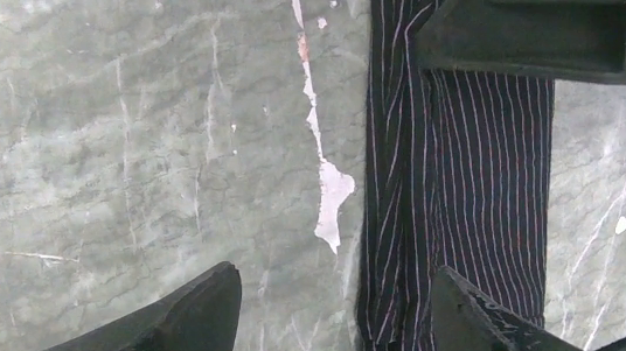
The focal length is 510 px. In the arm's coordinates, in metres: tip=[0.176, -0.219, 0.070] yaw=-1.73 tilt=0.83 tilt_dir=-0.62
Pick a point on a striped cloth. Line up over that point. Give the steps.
Striped cloth: pixel (457, 123)
Spot straight below the gripper: (274, 234)
Offset right in the picture ~ 0.082 m
Offset up in the picture ~ 0.046 m
Picture right, in the arm's axes = (cos(yaw), sin(yaw)) = (cos(-1.73), sin(-1.73)) = (-0.159, -0.987)
Picture up, in the arm's axes = (-sin(yaw), cos(yaw)) = (0.987, -0.159)
Move = offset right * picture right + offset up * picture up = 0.082 * (-0.159, -0.987) + 0.046 * (0.987, -0.159) = (0.032, -0.088) m
New position = tip + move = (0.176, -0.219) + (0.032, -0.088) = (0.208, -0.307) m
Length of the move = sqrt(0.032**2 + (-0.088)**2) = 0.094 m
Already lined up (within 0.02 m)? 0.094 >= 0.02, so no
